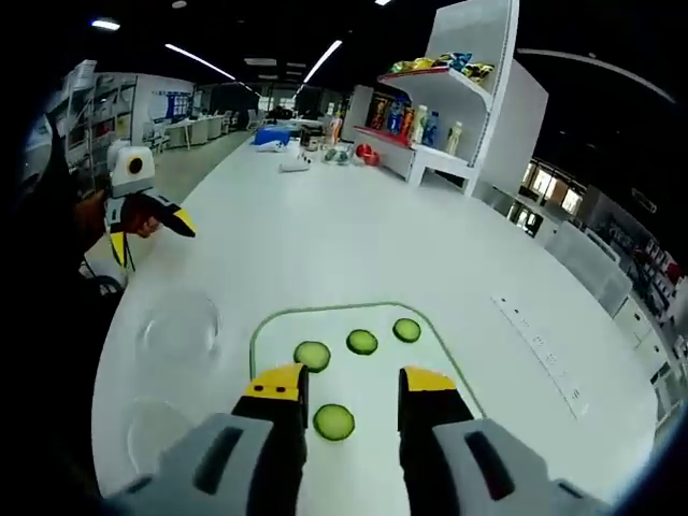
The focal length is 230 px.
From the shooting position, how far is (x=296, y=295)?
26.7 cm

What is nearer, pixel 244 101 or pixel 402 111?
pixel 402 111

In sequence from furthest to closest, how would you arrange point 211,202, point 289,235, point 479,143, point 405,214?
point 479,143
point 405,214
point 211,202
point 289,235

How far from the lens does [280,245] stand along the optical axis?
0.342 m

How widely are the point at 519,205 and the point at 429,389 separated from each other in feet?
9.419

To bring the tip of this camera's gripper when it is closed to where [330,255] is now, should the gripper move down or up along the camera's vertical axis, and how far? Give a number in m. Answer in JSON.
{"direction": "up", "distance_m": 0.061}

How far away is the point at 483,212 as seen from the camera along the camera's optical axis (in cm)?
82.5

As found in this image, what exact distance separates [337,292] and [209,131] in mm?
7174

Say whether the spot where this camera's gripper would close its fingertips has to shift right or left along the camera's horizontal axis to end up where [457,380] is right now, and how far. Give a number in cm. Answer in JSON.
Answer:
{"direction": "right", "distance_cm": 9.6}

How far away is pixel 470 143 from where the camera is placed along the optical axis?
88.6cm

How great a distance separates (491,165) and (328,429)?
286.9 cm

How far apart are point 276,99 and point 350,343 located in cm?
715.4

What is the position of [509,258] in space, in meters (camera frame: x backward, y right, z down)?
(-0.505, 0.404, -0.002)

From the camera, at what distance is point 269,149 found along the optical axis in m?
0.923

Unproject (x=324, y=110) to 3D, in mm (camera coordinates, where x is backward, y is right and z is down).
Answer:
(-5483, -931, -4293)

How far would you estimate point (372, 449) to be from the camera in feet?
0.438

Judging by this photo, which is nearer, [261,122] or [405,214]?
[405,214]

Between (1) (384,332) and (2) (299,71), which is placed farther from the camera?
(2) (299,71)

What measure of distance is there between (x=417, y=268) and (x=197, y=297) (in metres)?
0.330

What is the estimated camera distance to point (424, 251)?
1.390 feet

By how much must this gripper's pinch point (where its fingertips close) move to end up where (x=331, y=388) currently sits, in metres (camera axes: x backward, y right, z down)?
(-0.048, -0.033, 0.058)

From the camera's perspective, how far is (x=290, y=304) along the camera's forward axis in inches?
9.93

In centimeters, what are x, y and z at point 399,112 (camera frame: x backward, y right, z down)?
(-94.7, 21.3, -73.1)

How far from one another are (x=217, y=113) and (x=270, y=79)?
1833 mm

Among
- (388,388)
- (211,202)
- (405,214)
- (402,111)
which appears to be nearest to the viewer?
(388,388)

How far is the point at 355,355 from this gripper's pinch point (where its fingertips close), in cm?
9.2

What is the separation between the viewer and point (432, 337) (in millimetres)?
246
